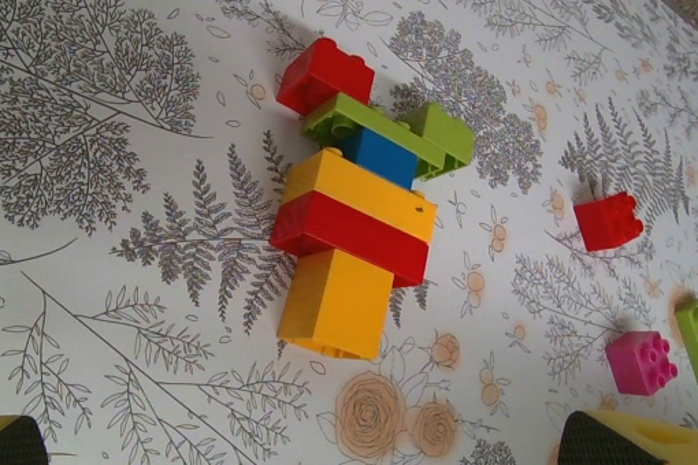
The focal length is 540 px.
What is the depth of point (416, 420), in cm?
26.2
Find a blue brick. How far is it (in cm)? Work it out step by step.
Pixel: (366, 148)
Edge pixels: (345, 138), (414, 172)
Size in pixels = sqrt((414 - 345)^2 + (172 - 138)^2) = 77 px
Actual size: about 3.5 cm
Distance = focal length * actual size / size in pixels = 540 * 3.5 / 77 = 24.5 cm
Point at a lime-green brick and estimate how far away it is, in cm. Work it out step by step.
Pixel: (430, 121)
Edge pixels: (431, 103), (450, 170)
Size in pixels = sqrt((450 - 431)^2 + (170 - 103)^2) = 70 px
Actual size: about 3.4 cm
Distance = focal length * actual size / size in pixels = 540 * 3.4 / 70 = 26.2 cm
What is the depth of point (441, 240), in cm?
28.8
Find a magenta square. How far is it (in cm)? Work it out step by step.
Pixel: (643, 369)
Edge pixels: (632, 332), (652, 393)
Size in pixels = sqrt((652 - 632)^2 + (393 - 332)^2) = 64 px
Actual size: about 3.8 cm
Distance = focal length * actual size / size in pixels = 540 * 3.8 / 64 = 32.1 cm
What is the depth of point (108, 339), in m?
0.20
